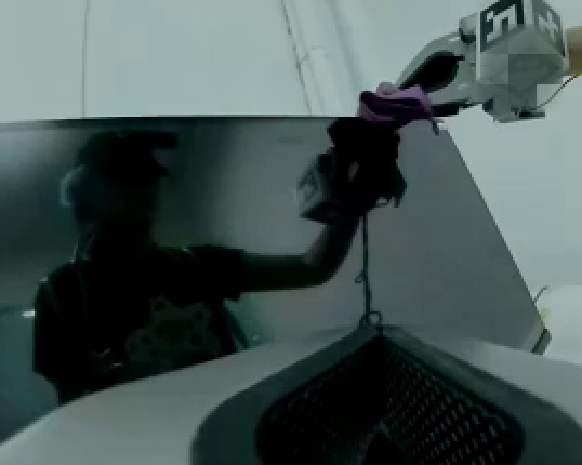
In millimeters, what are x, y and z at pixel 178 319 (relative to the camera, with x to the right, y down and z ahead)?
(-69, 53, 207)

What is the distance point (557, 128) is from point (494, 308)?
0.631m

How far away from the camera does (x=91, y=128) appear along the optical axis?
0.212 metres

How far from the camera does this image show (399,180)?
33.7 centimetres

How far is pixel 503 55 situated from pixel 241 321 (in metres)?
0.281

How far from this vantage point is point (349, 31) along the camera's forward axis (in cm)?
90.7

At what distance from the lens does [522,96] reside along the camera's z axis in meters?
0.229

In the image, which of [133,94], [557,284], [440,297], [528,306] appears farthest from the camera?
[557,284]

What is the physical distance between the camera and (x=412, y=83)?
33.1cm

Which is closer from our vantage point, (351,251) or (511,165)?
(351,251)

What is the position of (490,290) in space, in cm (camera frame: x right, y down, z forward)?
(23.1, 7.9, 34.6)

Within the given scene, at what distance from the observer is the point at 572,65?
0.700 feet

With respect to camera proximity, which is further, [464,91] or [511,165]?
[511,165]

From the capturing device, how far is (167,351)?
0.198m

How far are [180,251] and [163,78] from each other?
0.559 metres

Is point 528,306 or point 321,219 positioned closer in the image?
point 321,219

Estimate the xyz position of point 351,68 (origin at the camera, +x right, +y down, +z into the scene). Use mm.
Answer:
(170, -509, 920)

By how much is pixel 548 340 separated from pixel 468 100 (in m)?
0.355

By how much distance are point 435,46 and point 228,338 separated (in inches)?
13.82

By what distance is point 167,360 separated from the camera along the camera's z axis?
19.6 cm

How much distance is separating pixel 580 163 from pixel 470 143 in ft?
1.031

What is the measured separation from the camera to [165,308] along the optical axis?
205 millimetres

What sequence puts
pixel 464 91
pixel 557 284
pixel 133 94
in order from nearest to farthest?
pixel 464 91
pixel 133 94
pixel 557 284
